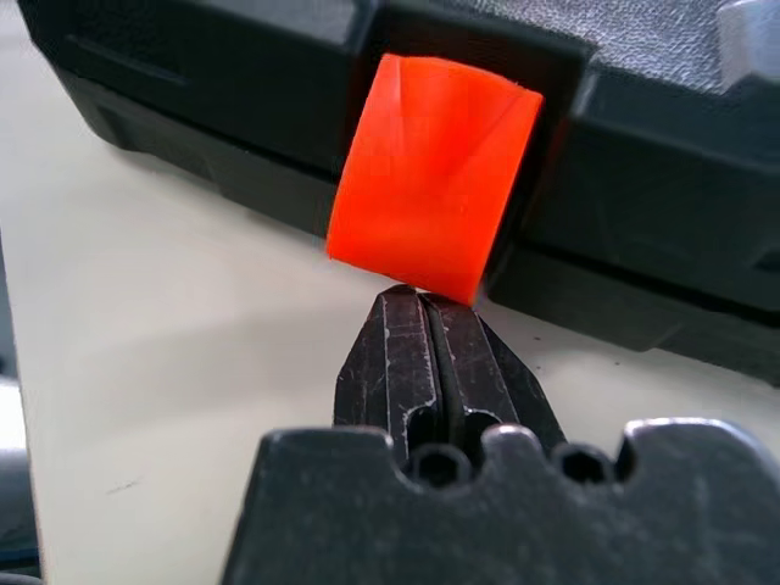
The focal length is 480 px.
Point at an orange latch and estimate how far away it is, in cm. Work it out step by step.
Position in the image: (432, 178)
Endpoints: (393, 278), (466, 66)
Span in the image = sqrt((466 - 393)**2 + (278 - 66)**2) = 224 px
Actual span ~ 3.7 cm
Distance from the camera = focal length * actual span / span in the image = 480 * 3.7 / 224 = 7.9 cm
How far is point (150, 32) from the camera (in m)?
0.101
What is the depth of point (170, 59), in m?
0.104
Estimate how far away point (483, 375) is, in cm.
6.9
